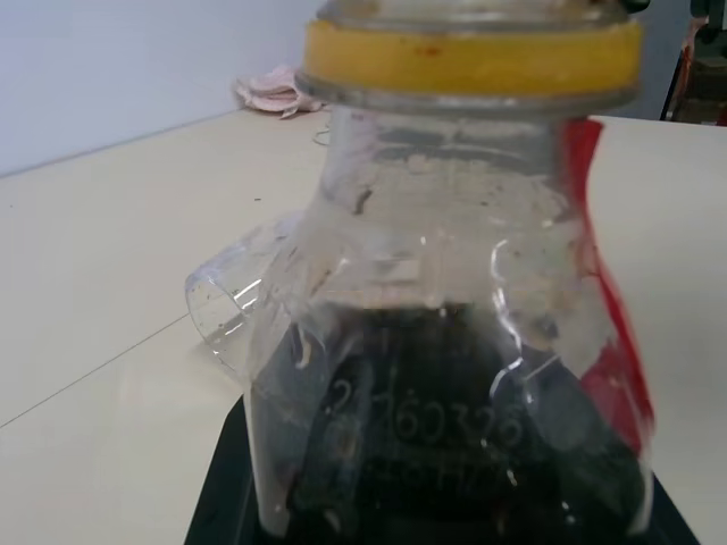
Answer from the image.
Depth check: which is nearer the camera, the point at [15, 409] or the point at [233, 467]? point at [233, 467]
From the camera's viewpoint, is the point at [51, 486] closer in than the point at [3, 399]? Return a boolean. true
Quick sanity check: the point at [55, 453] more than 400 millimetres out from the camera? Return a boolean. false
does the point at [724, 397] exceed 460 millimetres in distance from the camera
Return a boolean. false
